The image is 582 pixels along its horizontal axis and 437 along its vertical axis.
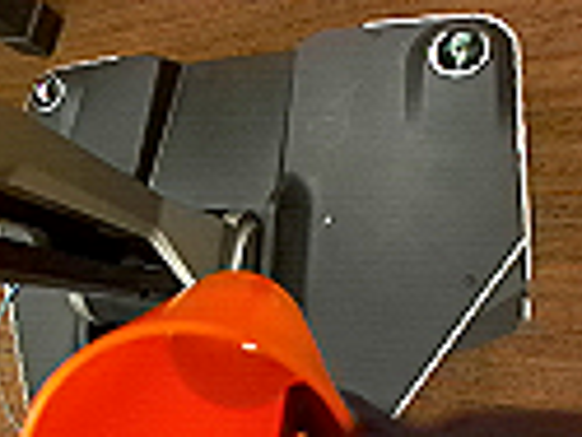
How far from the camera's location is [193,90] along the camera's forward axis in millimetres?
587

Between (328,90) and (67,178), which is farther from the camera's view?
(328,90)

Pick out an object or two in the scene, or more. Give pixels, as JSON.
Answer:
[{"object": "orange bowl", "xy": [193, 369]}]

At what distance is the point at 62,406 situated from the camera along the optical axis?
0.112 metres

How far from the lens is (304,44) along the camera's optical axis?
503 millimetres

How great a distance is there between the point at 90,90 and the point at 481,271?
546 millimetres

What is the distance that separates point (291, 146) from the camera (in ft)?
1.527

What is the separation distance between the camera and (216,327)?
11.1cm

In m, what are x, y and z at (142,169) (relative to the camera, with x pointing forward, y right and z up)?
(0.528, -0.192, 0.063)

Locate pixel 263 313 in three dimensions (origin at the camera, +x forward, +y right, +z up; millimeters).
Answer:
(132, -9, -30)

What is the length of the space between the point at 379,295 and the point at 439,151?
0.155 m

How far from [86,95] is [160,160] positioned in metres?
0.157

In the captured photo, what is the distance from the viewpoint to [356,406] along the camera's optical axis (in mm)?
111

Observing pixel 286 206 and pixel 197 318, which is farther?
pixel 286 206

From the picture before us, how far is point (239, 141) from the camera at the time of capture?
0.529 meters

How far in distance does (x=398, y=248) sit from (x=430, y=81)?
18.1 cm

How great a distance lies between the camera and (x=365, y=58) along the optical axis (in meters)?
0.477

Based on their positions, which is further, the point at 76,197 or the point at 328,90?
the point at 328,90
